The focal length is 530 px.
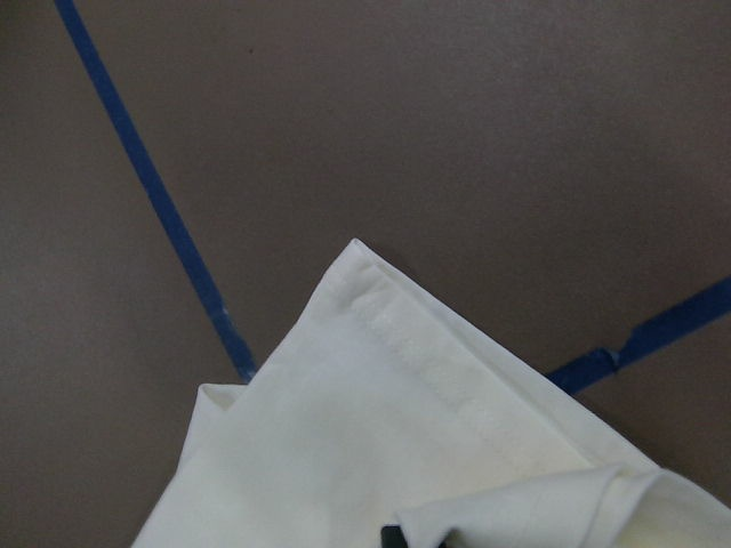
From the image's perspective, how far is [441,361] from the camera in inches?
7.70

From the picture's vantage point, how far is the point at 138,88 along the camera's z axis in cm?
26.0

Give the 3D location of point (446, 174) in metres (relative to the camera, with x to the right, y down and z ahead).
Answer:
(0.031, -0.039, 0.207)

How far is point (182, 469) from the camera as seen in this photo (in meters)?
0.226

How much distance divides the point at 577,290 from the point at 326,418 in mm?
106

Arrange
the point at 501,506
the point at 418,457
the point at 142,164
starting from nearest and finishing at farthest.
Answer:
the point at 501,506 < the point at 418,457 < the point at 142,164

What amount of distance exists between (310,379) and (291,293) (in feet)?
0.123

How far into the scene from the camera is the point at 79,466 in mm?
256

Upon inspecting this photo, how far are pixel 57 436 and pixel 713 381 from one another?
11.20 inches

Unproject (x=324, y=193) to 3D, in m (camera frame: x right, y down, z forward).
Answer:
(-0.018, -0.033, 0.223)

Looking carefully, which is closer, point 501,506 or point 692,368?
point 501,506

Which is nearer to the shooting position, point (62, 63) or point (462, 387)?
point (462, 387)

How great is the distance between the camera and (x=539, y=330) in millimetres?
191

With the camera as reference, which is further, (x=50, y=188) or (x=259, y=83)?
(x=50, y=188)

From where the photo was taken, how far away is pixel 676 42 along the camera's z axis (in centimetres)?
18.3

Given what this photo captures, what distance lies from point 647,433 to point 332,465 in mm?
113

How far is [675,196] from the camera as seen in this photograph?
180 mm

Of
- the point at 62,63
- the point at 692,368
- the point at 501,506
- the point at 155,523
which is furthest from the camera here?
the point at 62,63

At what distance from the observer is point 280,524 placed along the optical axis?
207 mm

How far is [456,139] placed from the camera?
0.678 ft

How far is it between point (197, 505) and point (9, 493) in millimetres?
124

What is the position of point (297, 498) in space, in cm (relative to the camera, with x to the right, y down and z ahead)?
(-2.7, 8.9, 20.7)
